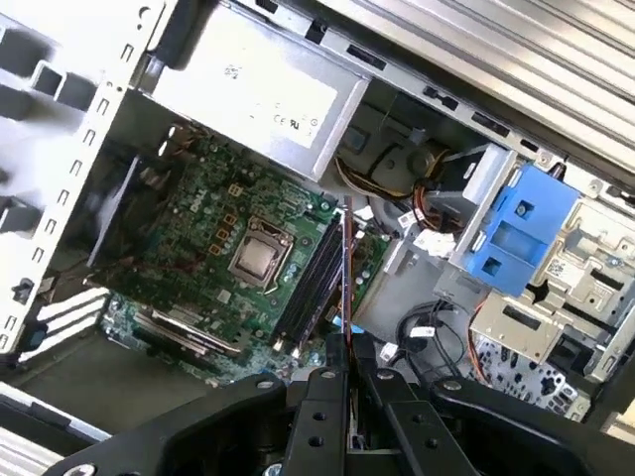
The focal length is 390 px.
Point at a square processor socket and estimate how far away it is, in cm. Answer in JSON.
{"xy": [263, 250], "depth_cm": 41.7}
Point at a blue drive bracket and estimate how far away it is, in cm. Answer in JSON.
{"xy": [530, 210], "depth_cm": 26.1}
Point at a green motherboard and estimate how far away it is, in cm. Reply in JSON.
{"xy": [214, 273], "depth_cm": 42.6}
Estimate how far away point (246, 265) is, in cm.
41.9
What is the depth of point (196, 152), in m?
0.406
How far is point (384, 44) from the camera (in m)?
0.246
